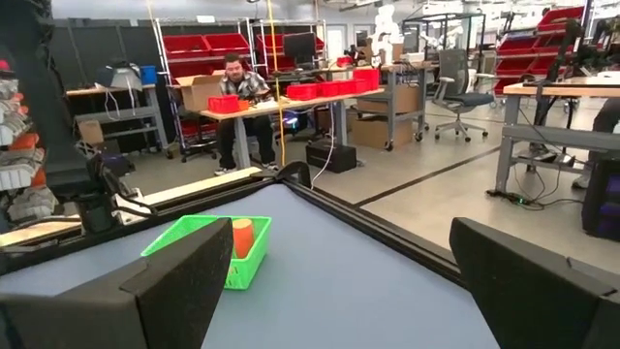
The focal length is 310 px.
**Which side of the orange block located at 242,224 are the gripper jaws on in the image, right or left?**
right

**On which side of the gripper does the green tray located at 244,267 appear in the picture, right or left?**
left

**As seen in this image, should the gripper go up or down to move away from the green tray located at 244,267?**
up

